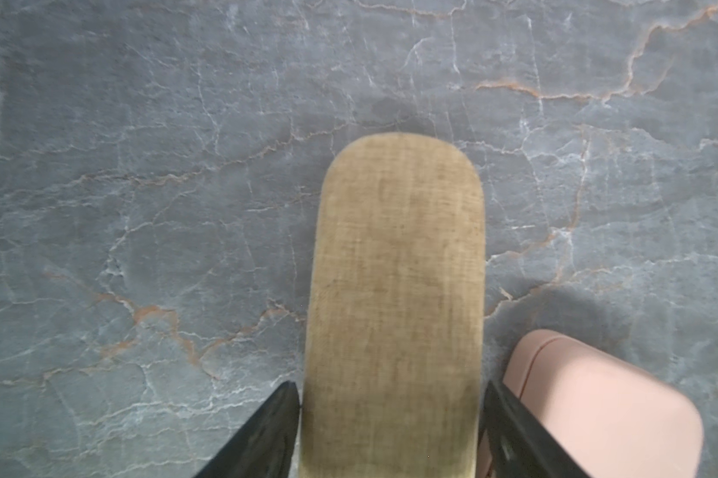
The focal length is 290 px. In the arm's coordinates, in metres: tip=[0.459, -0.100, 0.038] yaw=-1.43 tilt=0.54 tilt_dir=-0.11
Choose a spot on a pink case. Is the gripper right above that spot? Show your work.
Pink case: at (622, 421)
Where the gripper would land: (394, 391)
Error right in the picture ~ 0.085 m
Error up in the picture ~ -0.017 m
Picture right, in the arm's axes = (cos(yaw), sin(yaw)) = (cos(-1.43), sin(-1.43)) = (0.140, -0.990)
Picture up, in the arm's axes = (-sin(yaw), cos(yaw)) = (0.990, 0.140)
Move = error right * picture right + error up * picture up = 0.085 * (0.140, -0.990) + (-0.017) * (0.990, 0.140) = (-0.005, -0.087) m
New position = tip + move = (0.459, -0.100) + (-0.005, -0.087) = (0.454, -0.187) m
Length of the move = sqrt((-0.005)**2 + (-0.087)**2) = 0.087 m
Lined up (within 0.02 m)? 0.087 >= 0.02, so no
